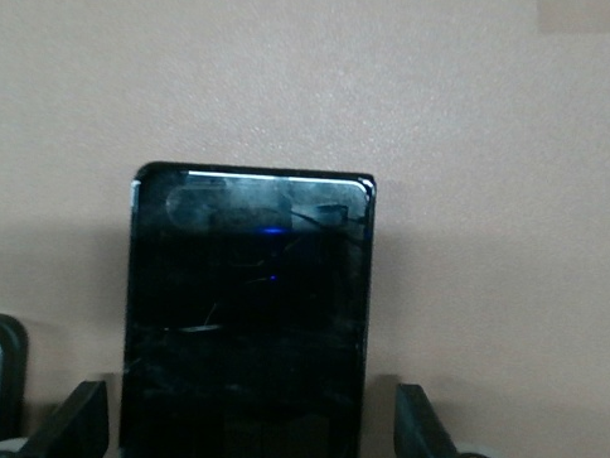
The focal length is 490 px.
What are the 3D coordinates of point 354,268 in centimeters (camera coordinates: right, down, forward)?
(1.4, 1.1, 13.8)

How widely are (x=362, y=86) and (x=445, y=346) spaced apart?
8.6 centimetres

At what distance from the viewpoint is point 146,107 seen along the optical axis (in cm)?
14.7

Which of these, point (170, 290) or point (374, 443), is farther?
point (374, 443)

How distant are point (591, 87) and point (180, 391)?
15.4cm

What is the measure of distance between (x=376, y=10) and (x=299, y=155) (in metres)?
0.05

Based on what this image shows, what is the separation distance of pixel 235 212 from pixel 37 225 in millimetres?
66

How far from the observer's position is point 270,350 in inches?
5.42

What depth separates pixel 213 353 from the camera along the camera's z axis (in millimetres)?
137

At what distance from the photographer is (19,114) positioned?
0.14 m

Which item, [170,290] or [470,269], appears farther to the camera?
[470,269]

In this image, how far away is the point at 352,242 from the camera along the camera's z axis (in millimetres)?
137

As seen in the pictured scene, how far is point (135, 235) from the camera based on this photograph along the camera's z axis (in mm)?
134

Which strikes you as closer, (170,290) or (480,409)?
(170,290)

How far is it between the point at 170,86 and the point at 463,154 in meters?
0.09

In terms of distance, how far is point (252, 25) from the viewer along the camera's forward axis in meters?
0.15

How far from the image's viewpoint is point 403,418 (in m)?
0.14

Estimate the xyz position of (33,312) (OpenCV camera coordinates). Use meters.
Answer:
(-0.086, 0.026, 0.151)

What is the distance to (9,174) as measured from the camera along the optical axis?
14.7cm

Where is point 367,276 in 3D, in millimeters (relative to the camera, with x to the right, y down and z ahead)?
(17, 13, 139)
